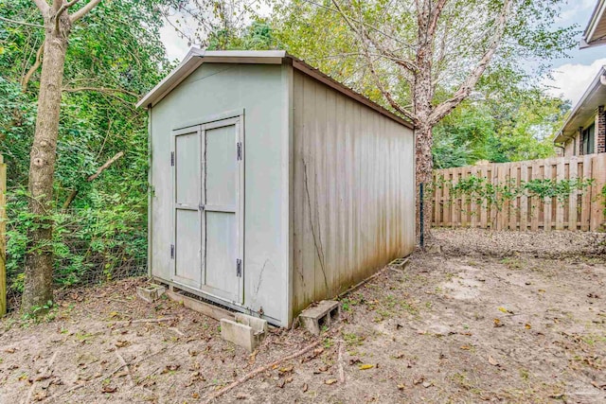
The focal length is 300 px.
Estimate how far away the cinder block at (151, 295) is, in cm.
360.2
